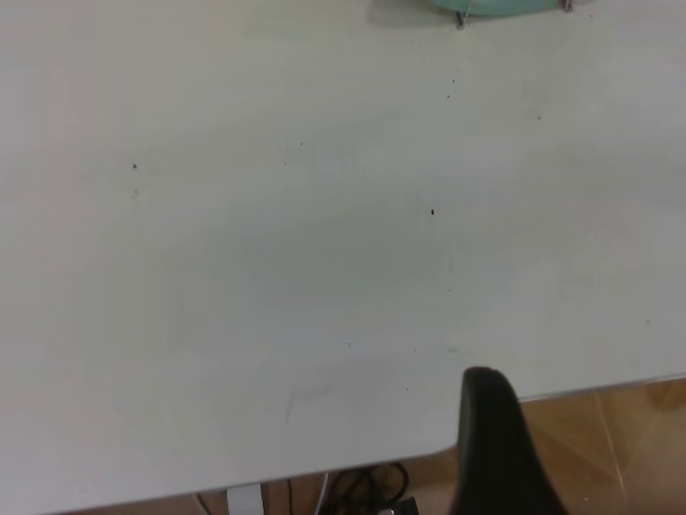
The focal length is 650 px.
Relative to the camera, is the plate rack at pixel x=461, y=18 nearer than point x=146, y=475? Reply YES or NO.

NO.

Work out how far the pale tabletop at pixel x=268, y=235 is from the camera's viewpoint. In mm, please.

451mm.

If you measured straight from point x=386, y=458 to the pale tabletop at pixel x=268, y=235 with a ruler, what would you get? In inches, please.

6.6in.

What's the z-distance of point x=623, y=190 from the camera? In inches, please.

17.9in.

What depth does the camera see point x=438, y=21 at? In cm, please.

50.2cm.

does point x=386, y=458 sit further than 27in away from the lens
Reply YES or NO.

NO.

